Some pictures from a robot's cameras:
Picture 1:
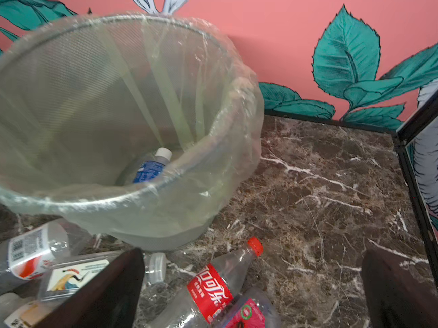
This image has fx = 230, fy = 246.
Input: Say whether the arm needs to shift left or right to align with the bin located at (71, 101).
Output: left
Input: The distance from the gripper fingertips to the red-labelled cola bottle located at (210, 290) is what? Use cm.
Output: 29.4
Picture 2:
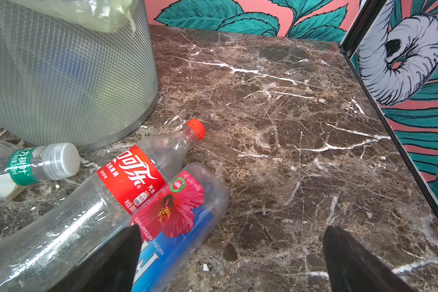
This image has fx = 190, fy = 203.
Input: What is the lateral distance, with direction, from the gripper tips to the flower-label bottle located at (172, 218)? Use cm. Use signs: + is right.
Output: -5.0
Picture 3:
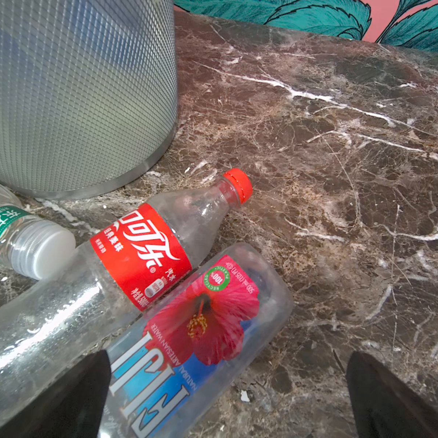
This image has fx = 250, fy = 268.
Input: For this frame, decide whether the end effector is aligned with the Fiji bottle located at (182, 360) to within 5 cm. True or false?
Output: True
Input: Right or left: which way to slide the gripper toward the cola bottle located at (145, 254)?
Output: left
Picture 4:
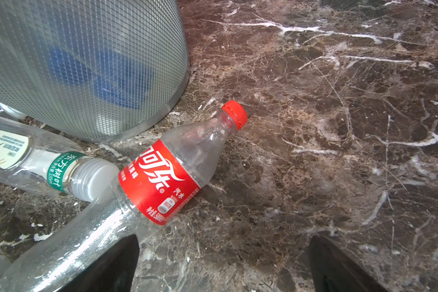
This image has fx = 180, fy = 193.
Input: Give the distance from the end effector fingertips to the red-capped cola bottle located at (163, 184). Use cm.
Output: 7.0
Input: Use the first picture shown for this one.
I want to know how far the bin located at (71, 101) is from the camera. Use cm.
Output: 32.4
